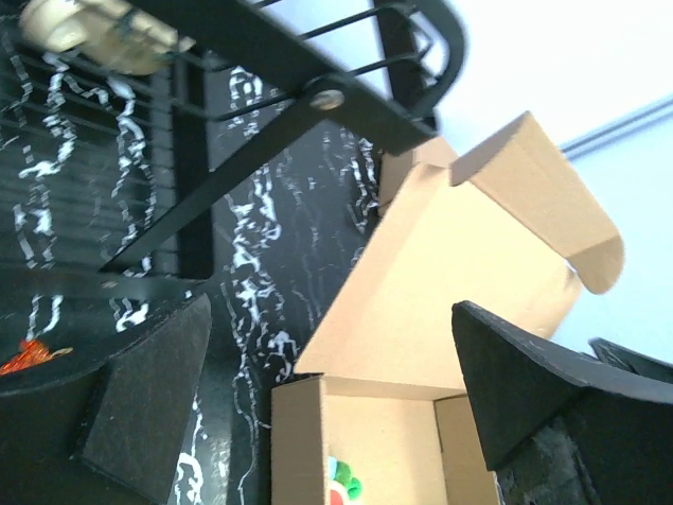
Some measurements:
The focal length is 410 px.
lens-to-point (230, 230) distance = 14.9 inches
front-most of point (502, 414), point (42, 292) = point (502, 414)
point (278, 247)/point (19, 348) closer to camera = point (19, 348)
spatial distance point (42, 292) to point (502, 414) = 9.7 inches
